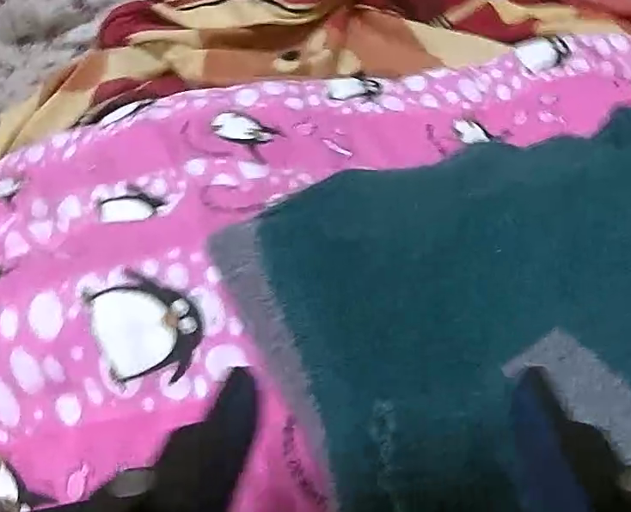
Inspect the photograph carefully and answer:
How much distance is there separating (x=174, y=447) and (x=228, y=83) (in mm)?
452

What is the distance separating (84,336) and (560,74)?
1.333 ft

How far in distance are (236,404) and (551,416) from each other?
0.205 ft

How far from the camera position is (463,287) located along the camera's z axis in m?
0.198

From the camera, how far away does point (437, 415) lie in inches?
6.77

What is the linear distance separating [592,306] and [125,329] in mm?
193

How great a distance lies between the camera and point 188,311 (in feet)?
0.713

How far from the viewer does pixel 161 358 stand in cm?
21.4

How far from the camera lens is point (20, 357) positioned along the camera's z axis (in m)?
0.212

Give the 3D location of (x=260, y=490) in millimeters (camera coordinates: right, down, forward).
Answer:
(-23, 89, 188)

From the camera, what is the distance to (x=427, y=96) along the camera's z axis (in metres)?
0.415

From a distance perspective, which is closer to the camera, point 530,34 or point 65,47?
point 530,34

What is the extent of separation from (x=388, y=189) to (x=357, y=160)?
0.493ft

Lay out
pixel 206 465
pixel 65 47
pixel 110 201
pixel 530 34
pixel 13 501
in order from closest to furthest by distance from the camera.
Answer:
pixel 206 465 < pixel 13 501 < pixel 110 201 < pixel 530 34 < pixel 65 47

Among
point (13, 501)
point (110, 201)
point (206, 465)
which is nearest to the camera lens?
point (206, 465)

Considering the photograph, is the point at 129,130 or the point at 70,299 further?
the point at 129,130

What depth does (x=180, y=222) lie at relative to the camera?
0.248 meters

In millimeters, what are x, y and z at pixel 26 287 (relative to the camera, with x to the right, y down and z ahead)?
(-140, 16, 227)

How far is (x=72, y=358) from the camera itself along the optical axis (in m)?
0.214

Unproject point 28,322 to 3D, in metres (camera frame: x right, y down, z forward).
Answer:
(-0.132, 0.031, 0.215)

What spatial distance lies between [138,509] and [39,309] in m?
0.175

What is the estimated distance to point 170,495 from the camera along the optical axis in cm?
7.6

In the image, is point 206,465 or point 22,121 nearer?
point 206,465
